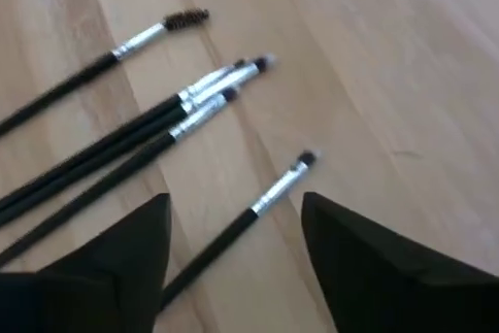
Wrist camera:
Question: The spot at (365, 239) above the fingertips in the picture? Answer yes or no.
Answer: No

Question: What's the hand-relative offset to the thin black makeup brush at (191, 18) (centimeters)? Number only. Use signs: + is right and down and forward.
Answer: [-1.6, -5.8, +9.0]

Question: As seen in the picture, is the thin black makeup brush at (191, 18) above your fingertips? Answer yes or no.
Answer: Yes

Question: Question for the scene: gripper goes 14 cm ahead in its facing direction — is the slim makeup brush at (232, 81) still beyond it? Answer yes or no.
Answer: No

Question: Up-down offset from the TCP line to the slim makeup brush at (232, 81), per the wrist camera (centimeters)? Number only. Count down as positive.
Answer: -3.0

